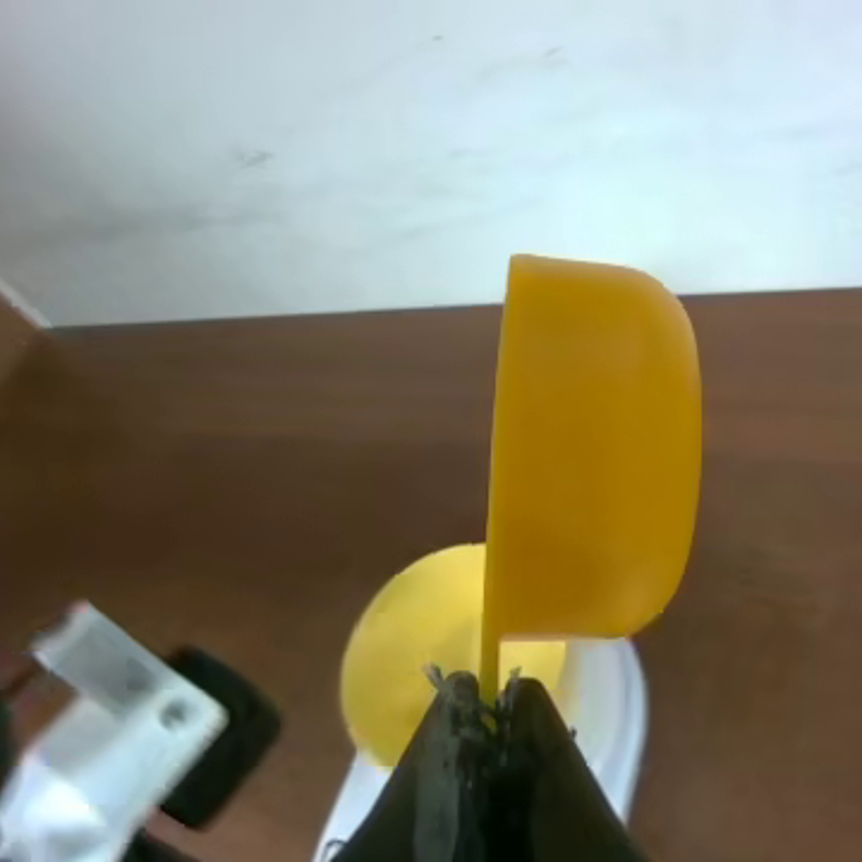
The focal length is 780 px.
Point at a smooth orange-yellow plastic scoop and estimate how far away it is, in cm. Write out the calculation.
Position in the image: (597, 391)
Opposite edges: (585, 634), (607, 266)
Size in the image = √((607 − 585)² + (634 − 266)²) = 369 px
True size ≈ 5.1 cm
Depth = focal length × true size ÷ size in the image = 780 × 5.1 ÷ 369 = 10.8 cm
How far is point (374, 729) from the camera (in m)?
0.380
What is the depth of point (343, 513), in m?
0.587
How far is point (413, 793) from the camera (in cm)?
6.4
